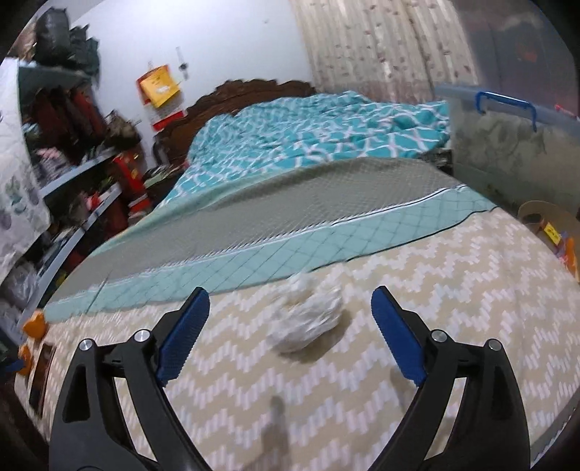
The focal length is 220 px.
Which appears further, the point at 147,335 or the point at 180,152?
the point at 180,152

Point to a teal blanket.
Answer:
(308,127)

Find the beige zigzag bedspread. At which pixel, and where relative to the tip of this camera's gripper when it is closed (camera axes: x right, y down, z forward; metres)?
(453,290), offset (0.158, 0.019, 0.039)

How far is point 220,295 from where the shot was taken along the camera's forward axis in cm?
25.1

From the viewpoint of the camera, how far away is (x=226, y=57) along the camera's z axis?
1729 millimetres

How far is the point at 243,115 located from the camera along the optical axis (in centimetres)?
186.9

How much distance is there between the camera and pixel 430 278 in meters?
0.190

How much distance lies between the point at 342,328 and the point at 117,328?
0.981 feet

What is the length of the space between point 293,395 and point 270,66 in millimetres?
2622

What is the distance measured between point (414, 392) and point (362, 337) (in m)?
0.067

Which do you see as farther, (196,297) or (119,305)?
(119,305)

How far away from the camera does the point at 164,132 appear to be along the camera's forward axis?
73.83 inches

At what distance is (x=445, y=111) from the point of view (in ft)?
1.842

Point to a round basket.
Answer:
[551,225]

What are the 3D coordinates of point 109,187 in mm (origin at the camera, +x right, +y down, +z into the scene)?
(-1639, -410, 1508)

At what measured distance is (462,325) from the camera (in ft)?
0.449

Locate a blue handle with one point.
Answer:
(507, 100)

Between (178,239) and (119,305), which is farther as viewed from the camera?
(178,239)

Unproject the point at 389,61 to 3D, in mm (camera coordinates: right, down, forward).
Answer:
(684, -1178, 1072)

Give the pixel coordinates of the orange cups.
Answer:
[34,322]

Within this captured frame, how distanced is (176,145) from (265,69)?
1.240 meters

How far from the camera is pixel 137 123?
1.740 metres
